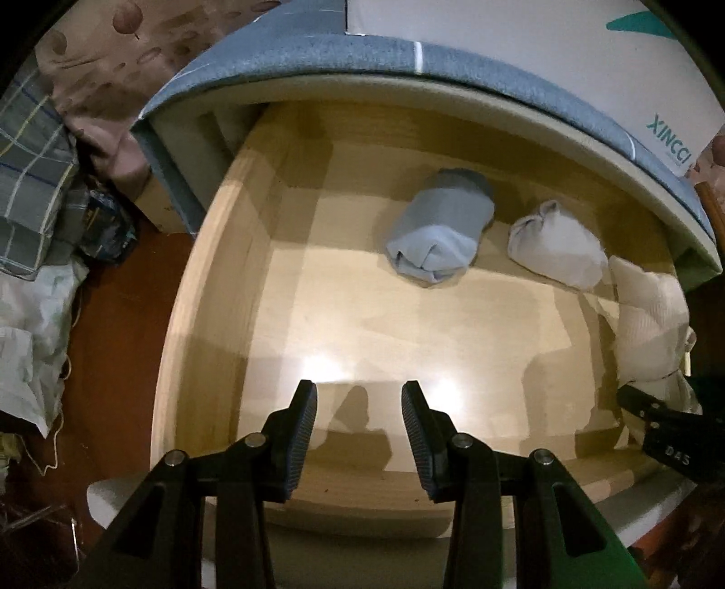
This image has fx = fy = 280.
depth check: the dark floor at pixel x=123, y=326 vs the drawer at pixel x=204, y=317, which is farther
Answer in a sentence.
The dark floor is farther.

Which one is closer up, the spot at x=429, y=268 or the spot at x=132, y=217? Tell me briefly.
Going with the spot at x=429, y=268.

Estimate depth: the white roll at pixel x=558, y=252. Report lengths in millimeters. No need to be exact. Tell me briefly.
Roughly 175 millimetres from the viewpoint.

